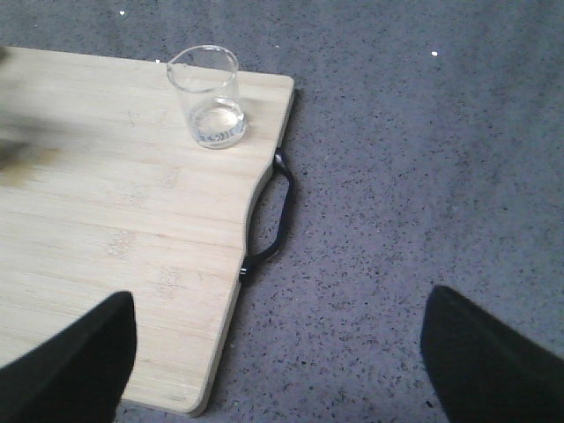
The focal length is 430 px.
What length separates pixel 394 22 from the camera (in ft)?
1.49

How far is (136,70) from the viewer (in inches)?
15.52

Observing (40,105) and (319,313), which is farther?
(40,105)

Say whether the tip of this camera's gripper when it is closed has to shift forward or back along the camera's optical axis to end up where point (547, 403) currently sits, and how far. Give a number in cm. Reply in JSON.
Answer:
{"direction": "back", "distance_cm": 4.9}

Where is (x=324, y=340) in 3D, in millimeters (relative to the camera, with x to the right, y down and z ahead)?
(24, 84, 263)

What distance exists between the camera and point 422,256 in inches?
11.55

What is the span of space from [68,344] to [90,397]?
0.041 ft

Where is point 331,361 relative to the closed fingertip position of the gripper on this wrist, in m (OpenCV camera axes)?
(0.027, 0.062, 0.138)

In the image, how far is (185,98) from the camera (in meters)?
0.29

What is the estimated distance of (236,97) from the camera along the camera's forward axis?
316mm

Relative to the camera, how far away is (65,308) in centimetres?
26.3

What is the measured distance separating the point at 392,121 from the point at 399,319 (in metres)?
0.18

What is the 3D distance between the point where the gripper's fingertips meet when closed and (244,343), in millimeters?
158

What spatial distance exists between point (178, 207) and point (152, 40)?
0.23 metres

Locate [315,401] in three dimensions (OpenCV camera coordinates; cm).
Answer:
(1.7, 11.2, 24.3)

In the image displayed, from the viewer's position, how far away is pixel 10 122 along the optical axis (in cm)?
35.8

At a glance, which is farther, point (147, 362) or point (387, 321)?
point (387, 321)

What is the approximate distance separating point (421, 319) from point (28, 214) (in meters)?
0.27

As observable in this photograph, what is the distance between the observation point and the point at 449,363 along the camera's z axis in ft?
0.34

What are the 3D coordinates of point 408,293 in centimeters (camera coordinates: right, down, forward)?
(7.9, 5.9, 27.9)

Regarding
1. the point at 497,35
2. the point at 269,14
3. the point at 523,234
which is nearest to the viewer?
the point at 523,234

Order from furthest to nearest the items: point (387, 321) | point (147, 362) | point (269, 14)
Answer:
point (269, 14) > point (387, 321) > point (147, 362)

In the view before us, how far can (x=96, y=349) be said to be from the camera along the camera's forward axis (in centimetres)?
9.1

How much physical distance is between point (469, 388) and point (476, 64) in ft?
1.26

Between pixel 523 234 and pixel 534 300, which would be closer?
pixel 534 300

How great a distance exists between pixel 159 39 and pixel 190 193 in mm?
221

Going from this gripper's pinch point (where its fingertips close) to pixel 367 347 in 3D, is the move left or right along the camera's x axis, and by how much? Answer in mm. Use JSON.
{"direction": "right", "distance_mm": 48}
